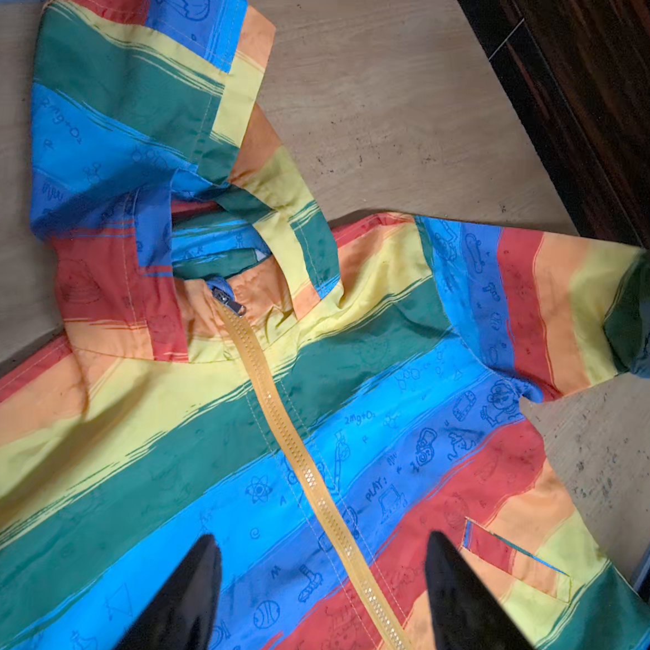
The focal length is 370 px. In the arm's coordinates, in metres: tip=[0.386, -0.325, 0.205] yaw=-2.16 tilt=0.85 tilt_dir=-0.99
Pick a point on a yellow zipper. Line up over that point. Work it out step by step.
Yellow zipper: pixel (314, 488)
Where the gripper would land: (201, 490)
Offset right in the image ≈ 0.085 m
Offset up in the image ≈ -0.001 m
Image right, in the arm's axes = (cos(yaw), sin(yaw)) = (cos(-2.16), sin(-2.16)) = (-0.556, -0.831)
Image up, in the arm's axes = (-sin(yaw), cos(yaw)) = (0.831, -0.556)
Move = offset right × image right + offset up × image up = 0.085 × (-0.556, -0.831) + (-0.001) × (0.831, -0.556) = (-0.048, -0.070) m
Target = tip + move = (0.386, -0.325) + (-0.048, -0.070) = (0.338, -0.395) m
Distance to move = √((-0.048)² + (-0.070)²) = 0.085 m
Already lined up (within 0.02 m)? 0.085 ≥ 0.02, so no
